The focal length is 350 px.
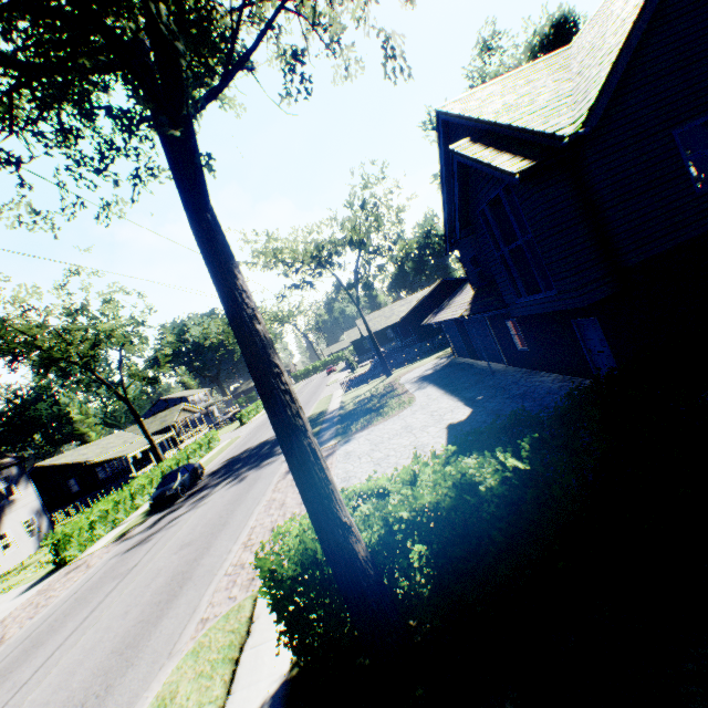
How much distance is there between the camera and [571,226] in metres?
9.13

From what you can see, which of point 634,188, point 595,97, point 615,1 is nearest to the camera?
point 595,97

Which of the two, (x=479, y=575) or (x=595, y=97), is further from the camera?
(x=595, y=97)

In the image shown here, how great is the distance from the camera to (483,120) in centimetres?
1087

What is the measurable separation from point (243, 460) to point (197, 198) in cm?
2350

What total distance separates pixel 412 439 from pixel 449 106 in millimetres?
12738

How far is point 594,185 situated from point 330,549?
32.8ft

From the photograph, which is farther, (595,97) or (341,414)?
(341,414)

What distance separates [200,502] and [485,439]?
60.1ft

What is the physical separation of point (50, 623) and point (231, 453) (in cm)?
1905

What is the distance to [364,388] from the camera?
110 ft

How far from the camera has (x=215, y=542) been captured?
42.8 feet

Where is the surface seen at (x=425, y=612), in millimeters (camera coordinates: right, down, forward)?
(1127, 4079, 5590)

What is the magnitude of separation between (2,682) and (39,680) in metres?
2.03

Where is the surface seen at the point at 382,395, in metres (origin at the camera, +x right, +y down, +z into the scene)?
(2.05, 3.01, 25.72)

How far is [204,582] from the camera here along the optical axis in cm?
1041

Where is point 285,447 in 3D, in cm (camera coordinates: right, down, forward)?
(-97, 134, 507)

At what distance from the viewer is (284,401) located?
510 centimetres

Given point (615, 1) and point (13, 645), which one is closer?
point (615, 1)

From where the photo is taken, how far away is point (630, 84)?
8.47 m

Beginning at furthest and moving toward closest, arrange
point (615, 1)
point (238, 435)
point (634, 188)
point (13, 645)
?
point (238, 435), point (13, 645), point (615, 1), point (634, 188)

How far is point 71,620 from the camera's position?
12039 mm

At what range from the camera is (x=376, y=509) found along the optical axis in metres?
5.47
